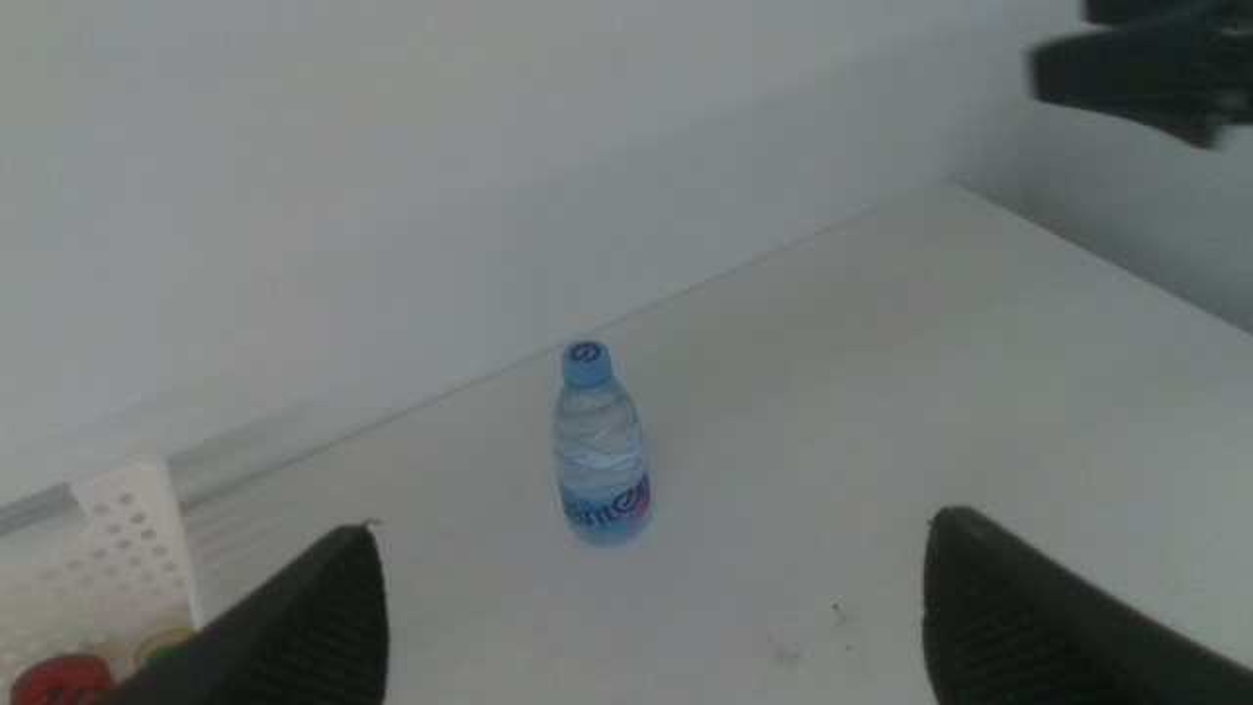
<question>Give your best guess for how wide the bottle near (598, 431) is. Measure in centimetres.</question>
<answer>Somewhere near 6.0 cm.</answer>
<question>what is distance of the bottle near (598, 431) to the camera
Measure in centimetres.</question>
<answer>The depth is 56.7 cm.</answer>
